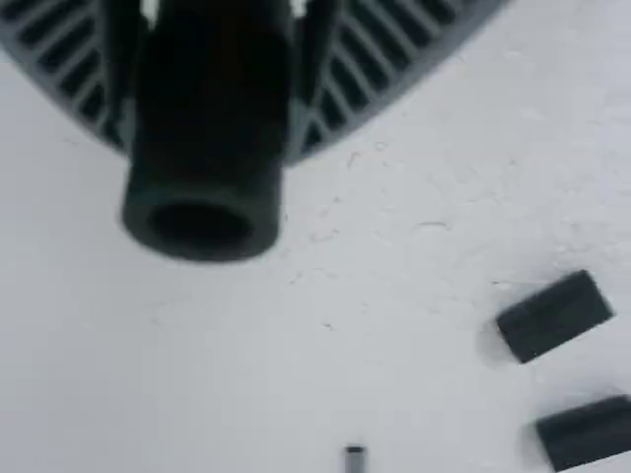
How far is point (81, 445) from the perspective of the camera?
9.83 inches

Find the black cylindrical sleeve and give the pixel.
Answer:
[207,148]
